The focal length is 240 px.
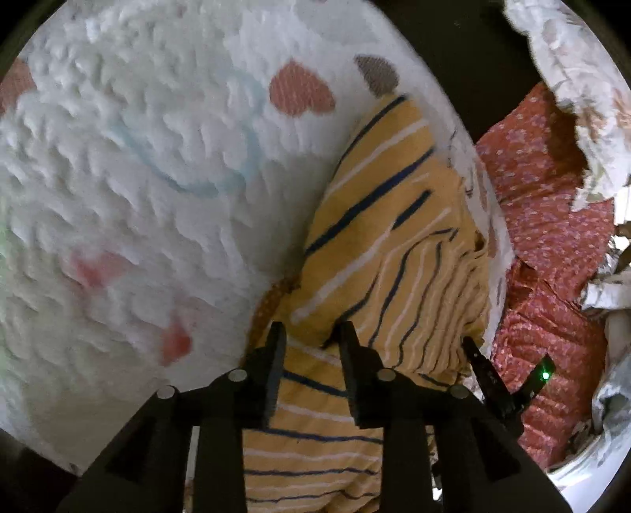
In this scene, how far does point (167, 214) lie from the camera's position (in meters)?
0.109

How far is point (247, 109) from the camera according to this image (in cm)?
13.4

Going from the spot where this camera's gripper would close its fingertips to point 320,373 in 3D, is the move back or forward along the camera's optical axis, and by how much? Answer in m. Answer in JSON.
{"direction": "forward", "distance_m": 0.021}

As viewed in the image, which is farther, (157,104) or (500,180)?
(500,180)

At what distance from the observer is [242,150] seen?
0.135 meters

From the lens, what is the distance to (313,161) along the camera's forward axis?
0.168 meters

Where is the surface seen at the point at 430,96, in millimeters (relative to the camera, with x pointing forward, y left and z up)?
(280, -182, 263)

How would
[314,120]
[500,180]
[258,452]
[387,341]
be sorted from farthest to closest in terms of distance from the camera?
[500,180] > [387,341] > [314,120] > [258,452]

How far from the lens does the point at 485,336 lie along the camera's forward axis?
0.468 m

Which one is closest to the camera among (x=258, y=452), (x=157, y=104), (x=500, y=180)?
(x=157, y=104)

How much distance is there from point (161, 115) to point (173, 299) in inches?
4.19

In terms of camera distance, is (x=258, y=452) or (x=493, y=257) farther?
(x=493, y=257)

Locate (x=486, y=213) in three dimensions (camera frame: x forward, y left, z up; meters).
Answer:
(0.407, -0.359, 0.109)

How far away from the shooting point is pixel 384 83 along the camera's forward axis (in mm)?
216

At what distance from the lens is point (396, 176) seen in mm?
153

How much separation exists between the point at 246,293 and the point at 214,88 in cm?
13.5

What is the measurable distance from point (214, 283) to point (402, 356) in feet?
0.588

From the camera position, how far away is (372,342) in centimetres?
18.0

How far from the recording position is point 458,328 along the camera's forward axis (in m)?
0.298

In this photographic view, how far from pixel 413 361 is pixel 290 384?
146mm

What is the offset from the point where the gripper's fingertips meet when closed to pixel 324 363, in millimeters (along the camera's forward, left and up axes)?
(23, -7, -31)

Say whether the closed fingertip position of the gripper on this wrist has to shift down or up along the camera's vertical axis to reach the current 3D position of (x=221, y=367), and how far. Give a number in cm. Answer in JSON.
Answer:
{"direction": "down", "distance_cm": 2.4}

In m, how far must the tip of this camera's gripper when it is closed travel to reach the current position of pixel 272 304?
0.031

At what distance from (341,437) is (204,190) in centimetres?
20.8

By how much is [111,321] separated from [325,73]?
0.245 m

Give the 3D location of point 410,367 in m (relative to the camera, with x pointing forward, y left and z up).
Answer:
(0.220, -0.099, -0.105)
